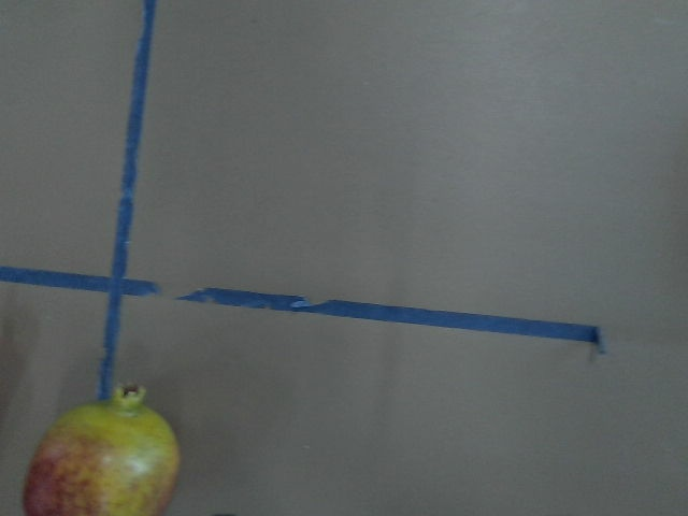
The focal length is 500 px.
1. Please give distance of the surface at (240, 314) from the surface at (495, 44). Tell me briefly.
Best guess: 9.5 inches.
2. How far does the camera sit from the surface at (311, 412)? Answer in a sentence.
The surface at (311, 412) sits about 12.3 inches away.
3. The surface at (495, 44): more than 6.2 inches from the lens or not?
yep
